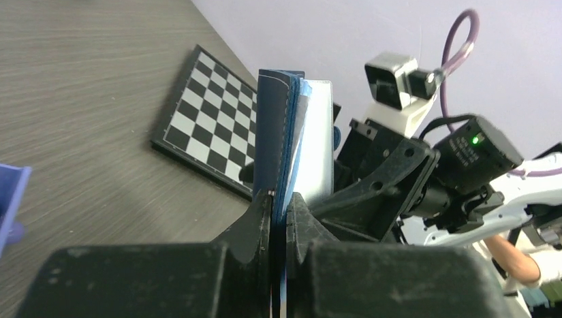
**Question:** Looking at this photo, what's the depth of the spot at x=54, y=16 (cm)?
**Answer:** 42.3 centimeters

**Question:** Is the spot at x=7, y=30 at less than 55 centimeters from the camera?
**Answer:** yes

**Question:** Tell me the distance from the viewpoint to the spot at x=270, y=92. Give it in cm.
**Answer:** 14.8 centimeters

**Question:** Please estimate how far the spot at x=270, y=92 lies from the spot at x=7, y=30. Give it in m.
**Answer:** 0.412 meters

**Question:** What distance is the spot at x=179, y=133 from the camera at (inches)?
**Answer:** 17.6 inches

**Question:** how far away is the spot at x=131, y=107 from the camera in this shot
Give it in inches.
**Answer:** 17.1 inches

